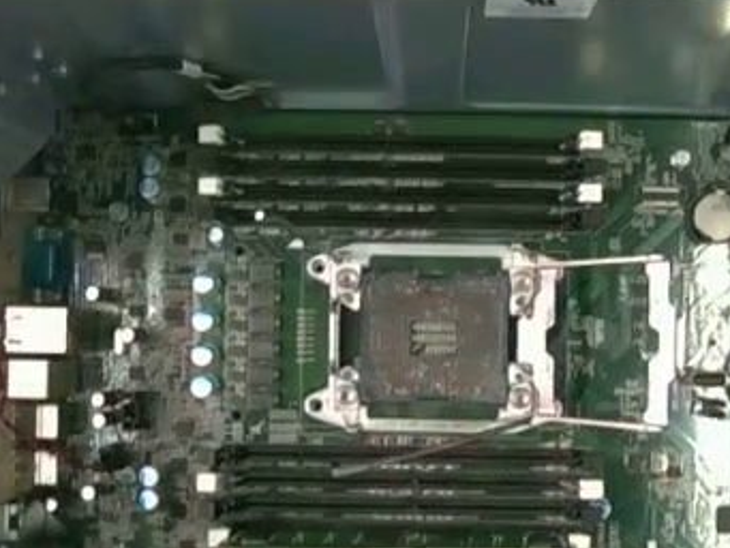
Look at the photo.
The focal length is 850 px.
Q: is pixel (568, 514) further away than 24 centimetres from cam
Options: No | Yes
A: Yes
Q: Quick sanity check: pixel (138, 317) more than 52 centimetres out from the camera?
Options: Yes | No
A: No
Q: How far does the camera sit from pixel (696, 435)?
Options: 16 centimetres | 33 centimetres | 8 centimetres
A: 33 centimetres
Q: Depth estimate for pixel (626, 540), please.
Options: 17 centimetres | 33 centimetres | 5 centimetres | 9 centimetres
A: 33 centimetres
Q: Check whether the distance from the camera to pixel (514, 266) exceeds 60 centimetres.
Options: No | Yes
A: No
